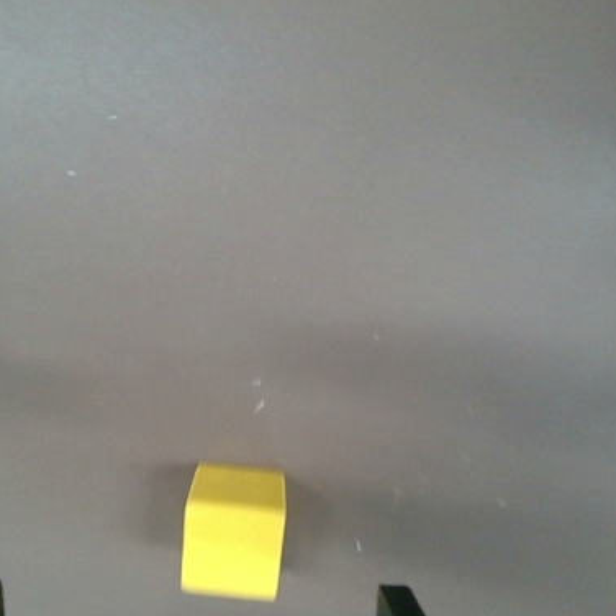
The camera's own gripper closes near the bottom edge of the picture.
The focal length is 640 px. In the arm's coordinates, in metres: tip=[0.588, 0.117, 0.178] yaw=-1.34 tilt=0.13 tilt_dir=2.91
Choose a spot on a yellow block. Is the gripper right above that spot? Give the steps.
Yellow block: at (236, 505)
Going straight down, the gripper lands at: (235, 398)
Offset right in the picture ≈ 0.002 m
Offset up in the picture ≈ -0.043 m
Picture right, in the arm's axes = (cos(yaw), sin(yaw)) = (cos(-1.34), sin(-1.34)) = (0.229, -0.973)
Picture up, in the arm's axes = (-sin(yaw), cos(yaw)) = (0.973, 0.229)
Move = offset right · picture right + offset up · picture up = 0.002 · (0.229, -0.973) + (-0.043) · (0.973, 0.229) = (-0.041, -0.012) m
Goal = tip + move = (0.588, 0.117) + (-0.041, -0.012) = (0.547, 0.105) m
Distance to move = √((-0.041)² + (-0.012)²) = 0.043 m
Lined up (within 0.02 m)? 0.043 ≥ 0.02, so no
